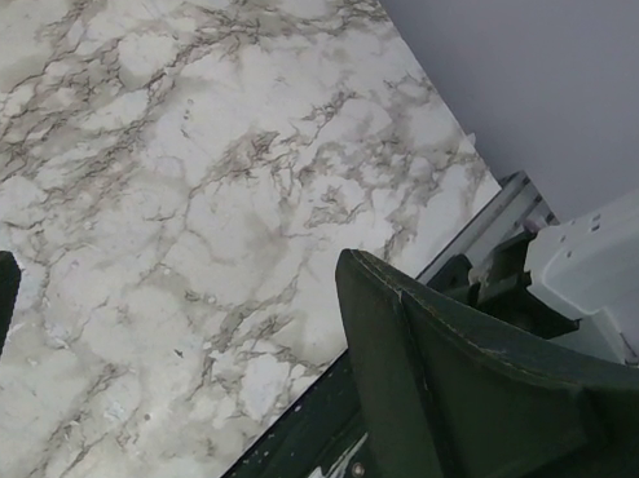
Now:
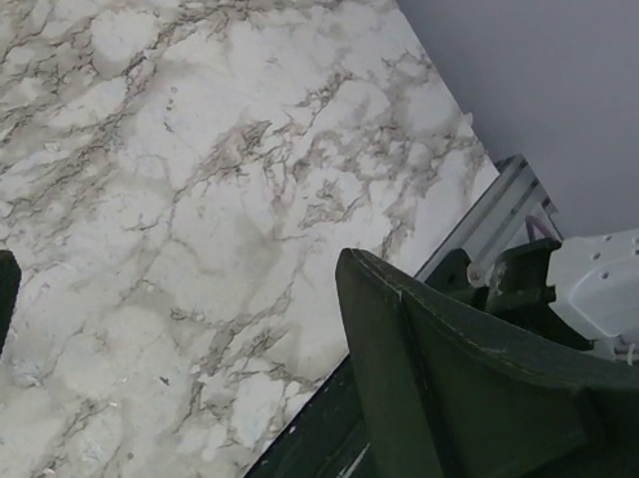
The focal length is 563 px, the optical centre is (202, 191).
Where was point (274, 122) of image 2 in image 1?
[282, 132]
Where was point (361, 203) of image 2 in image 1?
[364, 208]
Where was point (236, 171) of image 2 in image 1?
[246, 173]
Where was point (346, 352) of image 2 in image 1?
[347, 345]
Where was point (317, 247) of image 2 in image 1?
[322, 245]
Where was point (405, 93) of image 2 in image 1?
[406, 112]
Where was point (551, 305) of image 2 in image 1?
[529, 289]
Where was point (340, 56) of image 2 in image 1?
[344, 77]
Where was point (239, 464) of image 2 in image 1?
[247, 434]
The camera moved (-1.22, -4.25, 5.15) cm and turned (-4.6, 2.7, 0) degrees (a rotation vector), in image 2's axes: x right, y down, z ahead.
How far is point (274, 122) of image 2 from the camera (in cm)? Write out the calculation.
Match in image 1: (282, 132)
Lens distortion: small
With the camera's turn undone = (282, 132) rotated by (4.6, -2.7, 0) degrees = (256, 86)
Shift in y = 86 - 122 = -36 px
Pixels from centre = 86 - 191 = -105 px
Depth = (focal length * move down - pixels from centre * move ahead) / shift = (563 * (-4.25) - (-105) * 5.15) / (-36) = (-2392.75 - (-540.75)) / (-36) = -1852 / (-36) = 51.4 cm
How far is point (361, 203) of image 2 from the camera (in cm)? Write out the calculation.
Match in image 1: (364, 208)
Lens distortion: small
With the camera's turn undone = (364, 208) rotated by (4.6, -2.7, 0) degrees = (336, 163)
Shift in y = 163 - 203 = -40 px
Pixels from centre = 163 - 191 = -28 px
Depth = (focal length * move down - pixels from centre * move ahead) / shift = (563 * (-4.25) - (-28) * 5.15) / (-40) = (-2392.75 - (-144.2)) / (-40) = -2248.55 / (-40) = 56.2 cm
